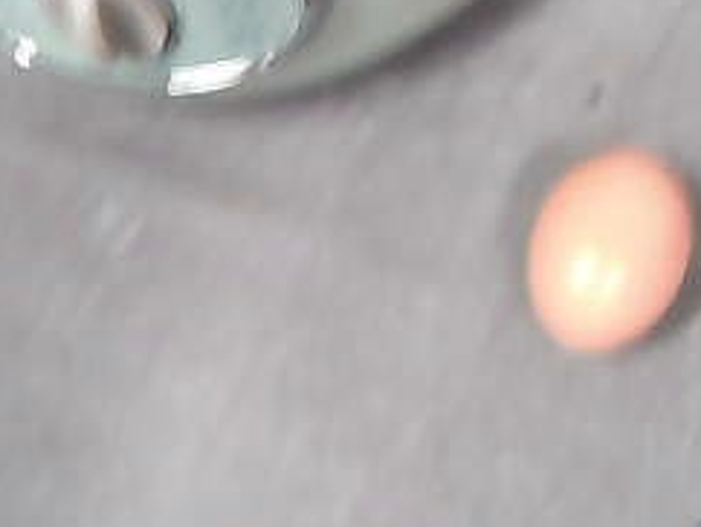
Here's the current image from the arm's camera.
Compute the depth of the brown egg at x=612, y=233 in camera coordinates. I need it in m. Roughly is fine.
Close to 0.36 metres.
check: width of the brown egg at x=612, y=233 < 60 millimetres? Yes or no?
Yes
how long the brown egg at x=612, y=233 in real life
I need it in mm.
It measures roughly 60 millimetres.
